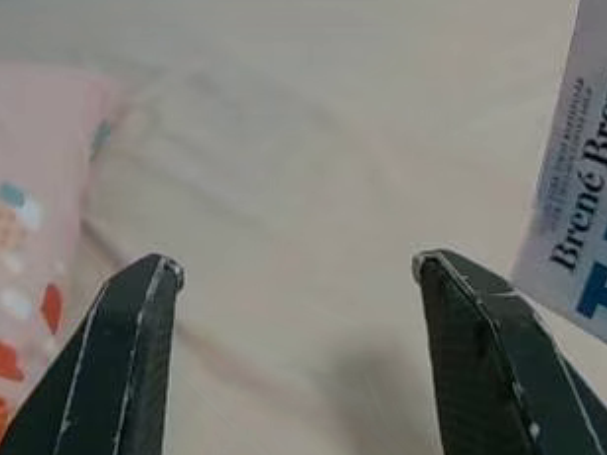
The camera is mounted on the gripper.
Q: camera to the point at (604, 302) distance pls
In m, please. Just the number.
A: 0.358
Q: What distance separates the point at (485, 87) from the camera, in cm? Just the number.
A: 86.2
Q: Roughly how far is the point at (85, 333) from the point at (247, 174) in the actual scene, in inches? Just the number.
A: 26.5
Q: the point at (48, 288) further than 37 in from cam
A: No.
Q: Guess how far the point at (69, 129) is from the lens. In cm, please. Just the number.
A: 69.6
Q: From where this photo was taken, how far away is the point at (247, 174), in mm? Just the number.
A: 757
